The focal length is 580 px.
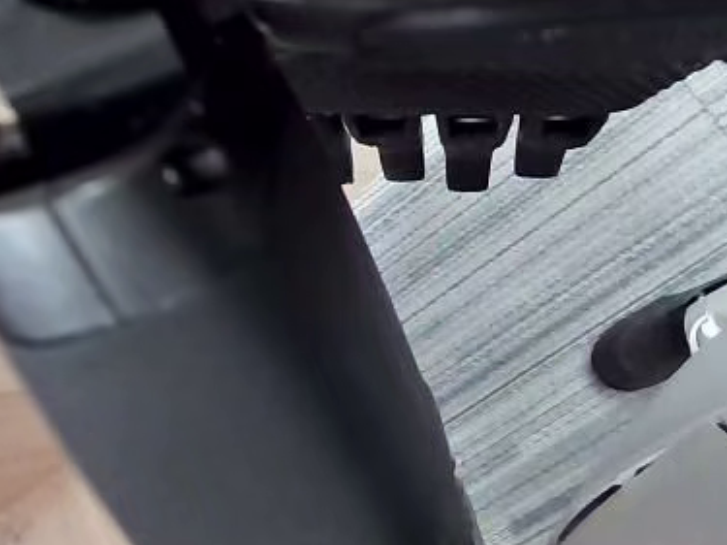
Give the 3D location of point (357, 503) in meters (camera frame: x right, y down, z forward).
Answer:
(0.000, 0.024, 0.063)

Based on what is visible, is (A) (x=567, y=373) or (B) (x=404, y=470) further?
(A) (x=567, y=373)

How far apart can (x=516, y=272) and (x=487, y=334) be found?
72 millimetres

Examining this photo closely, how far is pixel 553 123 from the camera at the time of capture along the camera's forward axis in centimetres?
11.7

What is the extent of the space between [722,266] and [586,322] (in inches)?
5.32

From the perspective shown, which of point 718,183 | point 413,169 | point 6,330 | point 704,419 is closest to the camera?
point 6,330

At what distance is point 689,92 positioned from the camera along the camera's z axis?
1.721ft

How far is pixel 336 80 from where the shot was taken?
0.237ft

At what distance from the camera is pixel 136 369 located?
0.172ft

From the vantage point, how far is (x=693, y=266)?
516 mm

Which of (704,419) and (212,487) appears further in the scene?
(704,419)

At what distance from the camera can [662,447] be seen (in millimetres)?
114

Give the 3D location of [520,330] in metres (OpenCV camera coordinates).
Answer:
(0.161, 0.059, 0.587)

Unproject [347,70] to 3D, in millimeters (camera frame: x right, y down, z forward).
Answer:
(-2, -24, 68)

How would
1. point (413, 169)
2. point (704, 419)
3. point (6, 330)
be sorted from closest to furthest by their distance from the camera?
point (6, 330) < point (704, 419) < point (413, 169)

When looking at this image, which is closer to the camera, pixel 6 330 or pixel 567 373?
pixel 6 330

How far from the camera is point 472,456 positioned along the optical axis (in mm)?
604

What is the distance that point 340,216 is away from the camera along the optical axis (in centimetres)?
6.3

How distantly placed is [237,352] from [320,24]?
1.24 inches

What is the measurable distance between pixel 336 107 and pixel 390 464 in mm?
50

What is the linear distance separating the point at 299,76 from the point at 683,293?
538 mm

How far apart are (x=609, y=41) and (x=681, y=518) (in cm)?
7.2

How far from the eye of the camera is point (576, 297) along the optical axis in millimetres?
564
